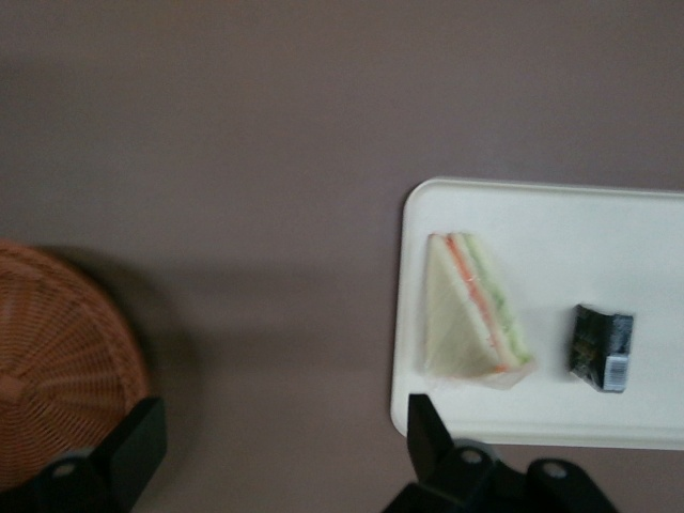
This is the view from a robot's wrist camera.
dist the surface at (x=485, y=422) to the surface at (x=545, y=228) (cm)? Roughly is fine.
21
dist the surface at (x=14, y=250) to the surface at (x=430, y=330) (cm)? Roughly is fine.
39
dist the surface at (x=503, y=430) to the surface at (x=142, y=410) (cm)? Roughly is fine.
40
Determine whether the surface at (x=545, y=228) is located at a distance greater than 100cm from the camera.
no
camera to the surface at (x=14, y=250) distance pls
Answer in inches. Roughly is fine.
14
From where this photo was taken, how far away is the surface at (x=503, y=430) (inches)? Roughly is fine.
17
